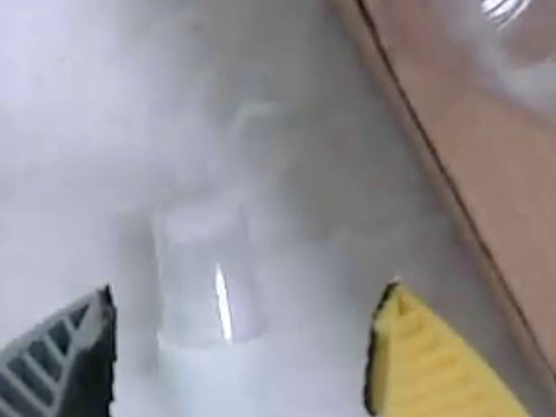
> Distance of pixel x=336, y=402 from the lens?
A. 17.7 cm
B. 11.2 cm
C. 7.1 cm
A
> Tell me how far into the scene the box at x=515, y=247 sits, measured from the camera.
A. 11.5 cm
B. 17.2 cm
B
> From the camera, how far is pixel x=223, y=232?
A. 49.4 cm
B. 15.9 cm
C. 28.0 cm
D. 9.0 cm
B
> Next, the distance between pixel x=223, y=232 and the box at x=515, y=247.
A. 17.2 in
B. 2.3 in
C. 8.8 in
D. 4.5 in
B
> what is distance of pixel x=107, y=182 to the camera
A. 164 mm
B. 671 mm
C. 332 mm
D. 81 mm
A
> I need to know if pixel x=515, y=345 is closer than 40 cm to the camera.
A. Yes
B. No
A
